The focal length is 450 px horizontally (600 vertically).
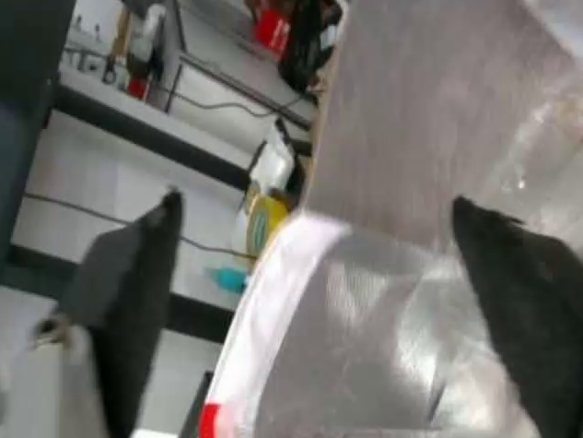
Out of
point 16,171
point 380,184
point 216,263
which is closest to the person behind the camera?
point 380,184

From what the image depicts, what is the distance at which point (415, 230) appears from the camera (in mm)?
255

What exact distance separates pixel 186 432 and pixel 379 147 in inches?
25.42

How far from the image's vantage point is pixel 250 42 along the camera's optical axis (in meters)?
2.709

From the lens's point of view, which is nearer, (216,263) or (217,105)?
(216,263)

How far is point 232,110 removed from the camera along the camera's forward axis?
1792 millimetres

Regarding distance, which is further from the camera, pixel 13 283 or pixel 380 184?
pixel 13 283

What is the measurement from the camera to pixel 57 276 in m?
0.738

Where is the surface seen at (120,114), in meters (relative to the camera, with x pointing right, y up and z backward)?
(-0.483, 0.220, -1.237)

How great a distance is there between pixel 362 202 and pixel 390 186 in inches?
0.69

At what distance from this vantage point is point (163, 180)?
1363 mm

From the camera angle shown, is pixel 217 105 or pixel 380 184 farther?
pixel 217 105

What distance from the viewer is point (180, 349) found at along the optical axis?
934mm

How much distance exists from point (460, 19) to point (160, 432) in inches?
30.15

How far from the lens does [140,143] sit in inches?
50.06

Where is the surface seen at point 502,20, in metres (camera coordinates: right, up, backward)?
(0.100, 0.071, -0.214)

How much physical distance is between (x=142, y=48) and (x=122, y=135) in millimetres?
741

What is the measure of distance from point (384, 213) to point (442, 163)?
4.0 cm

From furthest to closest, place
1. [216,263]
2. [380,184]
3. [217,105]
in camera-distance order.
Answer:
[217,105] → [216,263] → [380,184]

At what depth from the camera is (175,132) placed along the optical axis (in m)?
1.441

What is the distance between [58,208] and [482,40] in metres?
1.034

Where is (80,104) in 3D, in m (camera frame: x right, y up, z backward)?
(-0.569, 0.231, -1.181)

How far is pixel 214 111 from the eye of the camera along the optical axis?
1.740 metres
